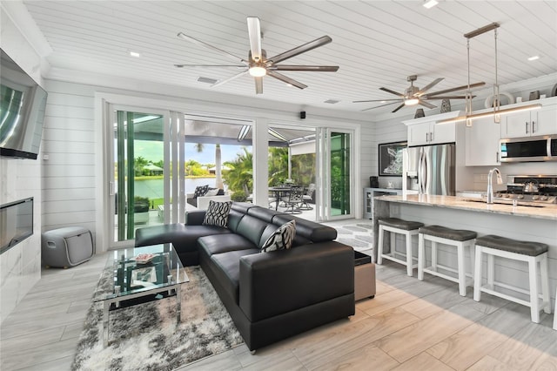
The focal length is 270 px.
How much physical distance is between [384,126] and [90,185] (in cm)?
677

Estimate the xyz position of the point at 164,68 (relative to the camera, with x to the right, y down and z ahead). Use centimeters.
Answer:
(-171, -177, 401)

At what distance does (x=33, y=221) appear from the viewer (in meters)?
3.16

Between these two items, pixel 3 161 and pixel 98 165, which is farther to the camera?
pixel 98 165

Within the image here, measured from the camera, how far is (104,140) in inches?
168

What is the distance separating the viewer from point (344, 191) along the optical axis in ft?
23.5

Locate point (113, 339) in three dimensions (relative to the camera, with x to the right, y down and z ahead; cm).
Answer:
(-129, 120, 208)

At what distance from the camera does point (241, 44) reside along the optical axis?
129 inches

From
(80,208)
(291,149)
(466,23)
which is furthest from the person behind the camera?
(291,149)

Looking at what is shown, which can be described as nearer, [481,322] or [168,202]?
[481,322]

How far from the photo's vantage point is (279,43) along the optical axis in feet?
10.6

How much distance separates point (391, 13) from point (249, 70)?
1.52 m

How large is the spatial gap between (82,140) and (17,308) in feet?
8.30

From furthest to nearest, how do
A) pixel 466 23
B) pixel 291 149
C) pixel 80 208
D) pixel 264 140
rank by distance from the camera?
pixel 291 149
pixel 264 140
pixel 80 208
pixel 466 23

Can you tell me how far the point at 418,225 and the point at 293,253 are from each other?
210 cm

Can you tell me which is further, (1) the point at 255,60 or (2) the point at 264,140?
(2) the point at 264,140

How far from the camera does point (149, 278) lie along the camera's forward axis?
241cm

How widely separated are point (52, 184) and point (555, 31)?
6.77 meters

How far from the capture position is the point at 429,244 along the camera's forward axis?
3.50 metres

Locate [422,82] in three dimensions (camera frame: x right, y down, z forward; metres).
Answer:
(2.50, -1.79, 4.62)

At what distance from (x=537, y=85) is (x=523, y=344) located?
456 centimetres

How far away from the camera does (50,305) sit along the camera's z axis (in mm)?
2643

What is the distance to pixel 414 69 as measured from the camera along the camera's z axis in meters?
4.05
